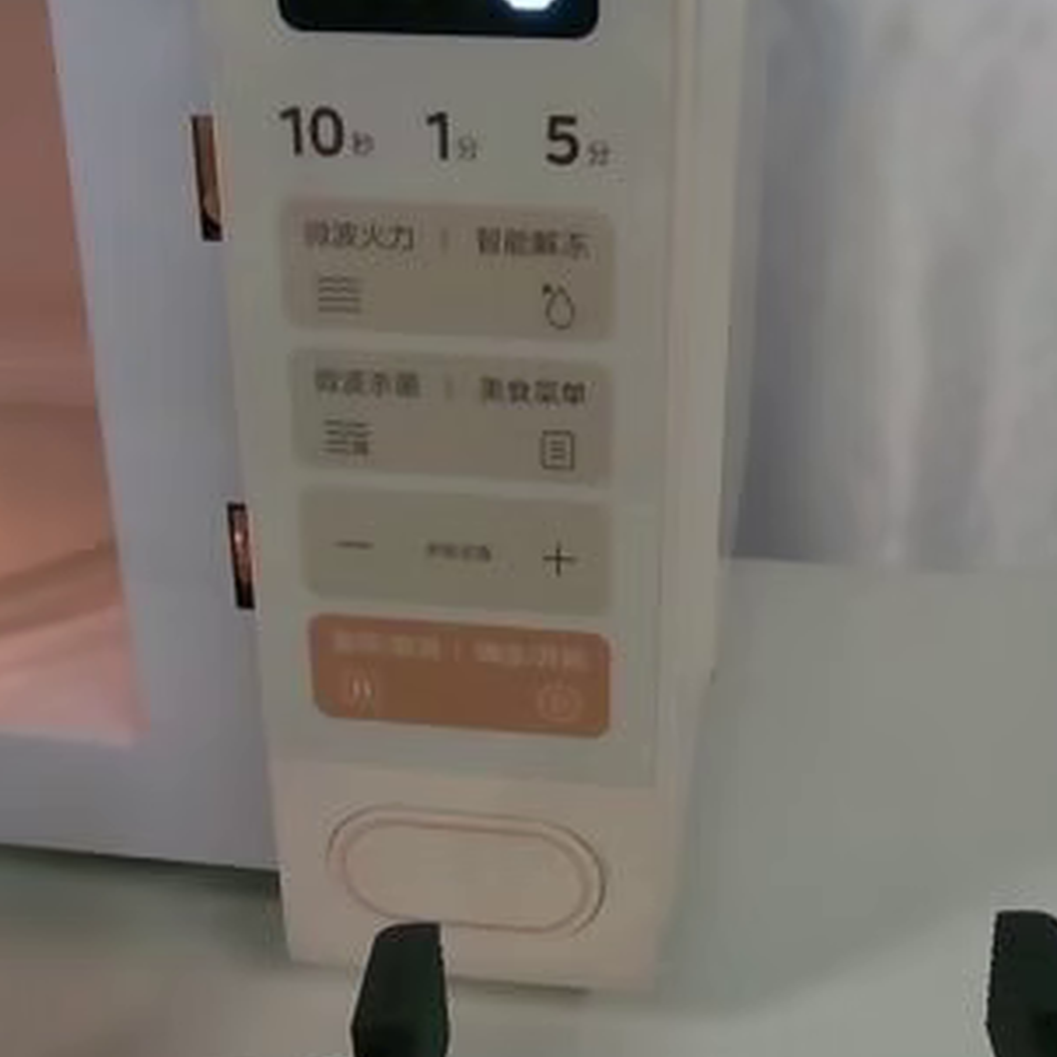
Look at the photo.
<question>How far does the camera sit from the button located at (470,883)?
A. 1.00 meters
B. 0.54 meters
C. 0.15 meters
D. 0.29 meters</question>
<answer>D</answer>
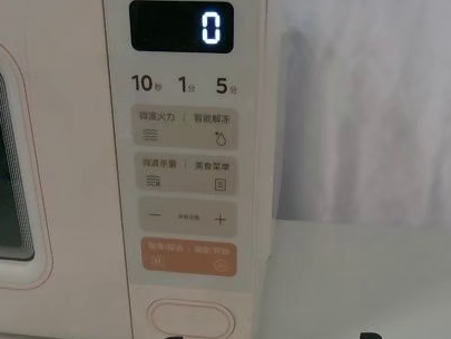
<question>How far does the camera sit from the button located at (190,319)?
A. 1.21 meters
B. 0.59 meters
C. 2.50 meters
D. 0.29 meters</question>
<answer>D</answer>
